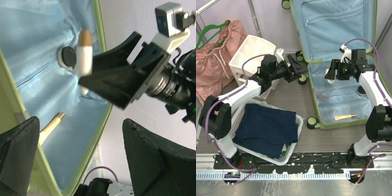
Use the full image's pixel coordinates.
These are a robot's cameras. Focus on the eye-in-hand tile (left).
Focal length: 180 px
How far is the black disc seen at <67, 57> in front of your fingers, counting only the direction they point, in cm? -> The forward offset of the black disc seen at <67, 57> from the gripper's fingertips along the gripper's axis is 35.3 centimetres.
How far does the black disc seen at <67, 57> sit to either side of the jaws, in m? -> In the left-right direction, the black disc seen at <67, 57> is displaced from the claw by 0.044 metres to the left.
